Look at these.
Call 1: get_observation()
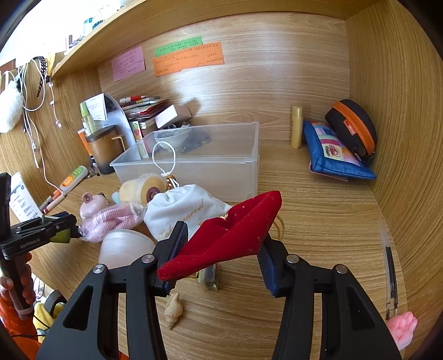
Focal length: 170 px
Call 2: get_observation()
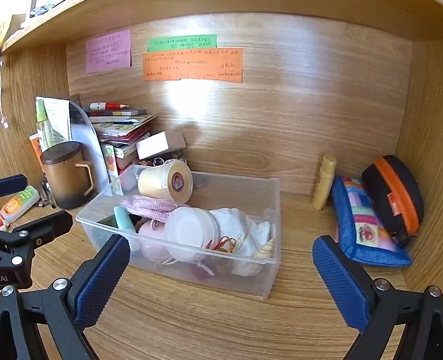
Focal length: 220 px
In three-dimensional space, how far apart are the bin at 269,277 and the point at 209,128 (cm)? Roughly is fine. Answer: 30 cm
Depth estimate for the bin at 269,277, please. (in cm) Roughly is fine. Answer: 21 cm
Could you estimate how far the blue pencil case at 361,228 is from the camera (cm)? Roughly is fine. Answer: 25 cm
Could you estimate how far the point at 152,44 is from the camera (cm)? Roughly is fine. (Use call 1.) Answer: 34 cm
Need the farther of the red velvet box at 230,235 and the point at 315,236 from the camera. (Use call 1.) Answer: the point at 315,236
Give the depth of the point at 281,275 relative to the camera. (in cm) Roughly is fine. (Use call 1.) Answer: 7 cm
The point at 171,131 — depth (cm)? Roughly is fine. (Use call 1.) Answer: 38 cm
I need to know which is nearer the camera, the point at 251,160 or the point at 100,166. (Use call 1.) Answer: the point at 251,160
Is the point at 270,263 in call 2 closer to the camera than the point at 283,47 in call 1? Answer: yep
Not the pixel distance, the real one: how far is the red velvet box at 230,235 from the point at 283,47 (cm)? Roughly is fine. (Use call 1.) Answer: 42 cm
